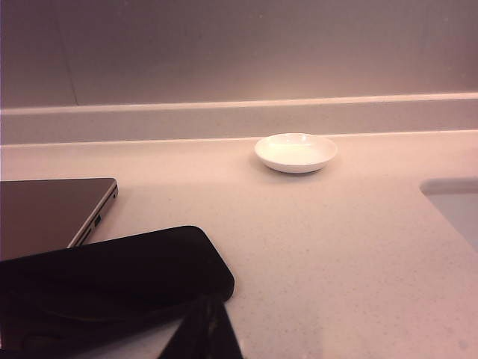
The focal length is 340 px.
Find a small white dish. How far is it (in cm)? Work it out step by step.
Location: (296, 152)
Edges: (255, 153), (336, 153)
Size in the image = 336 - 255 = 81 px
Physical size ~ 9.9 cm
Depth = focal length * physical size / size in the image = 340 * 9.9 / 81 = 41.6 cm
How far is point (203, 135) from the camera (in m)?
0.52
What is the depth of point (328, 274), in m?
0.26
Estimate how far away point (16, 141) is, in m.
0.52
